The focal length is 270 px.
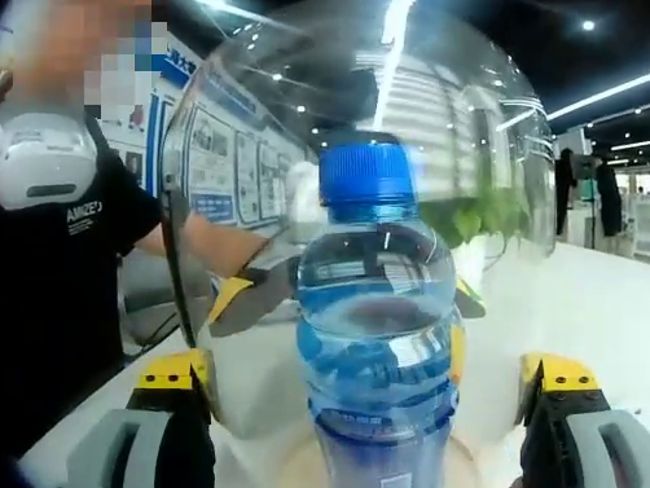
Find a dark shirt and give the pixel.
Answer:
(45, 255)

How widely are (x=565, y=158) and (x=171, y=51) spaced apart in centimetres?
485.9

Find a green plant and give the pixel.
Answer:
[484, 218]

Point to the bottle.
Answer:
(376, 346)

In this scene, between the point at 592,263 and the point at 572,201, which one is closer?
the point at 592,263

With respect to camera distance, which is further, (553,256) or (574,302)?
(553,256)

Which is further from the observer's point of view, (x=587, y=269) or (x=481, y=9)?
(x=481, y=9)

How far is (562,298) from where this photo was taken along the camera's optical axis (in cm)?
38.1

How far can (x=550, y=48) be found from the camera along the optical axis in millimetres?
1660

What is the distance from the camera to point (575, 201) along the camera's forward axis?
2603mm

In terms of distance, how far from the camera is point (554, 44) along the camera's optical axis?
5.130 feet

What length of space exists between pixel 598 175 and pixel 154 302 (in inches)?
190.26

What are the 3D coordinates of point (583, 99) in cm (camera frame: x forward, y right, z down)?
(219.1, 371.5, -212.1)

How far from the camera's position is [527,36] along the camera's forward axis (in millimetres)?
1675

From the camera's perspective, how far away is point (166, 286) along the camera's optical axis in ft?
5.25

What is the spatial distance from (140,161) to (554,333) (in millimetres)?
2289

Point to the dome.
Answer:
(253, 101)

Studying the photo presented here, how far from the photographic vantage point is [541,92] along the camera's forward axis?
2.56 meters

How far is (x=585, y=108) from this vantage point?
2346mm

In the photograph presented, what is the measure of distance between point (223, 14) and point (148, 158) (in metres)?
1.62

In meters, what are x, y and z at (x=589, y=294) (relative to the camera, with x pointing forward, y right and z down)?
(0.352, 0.528, 0.119)
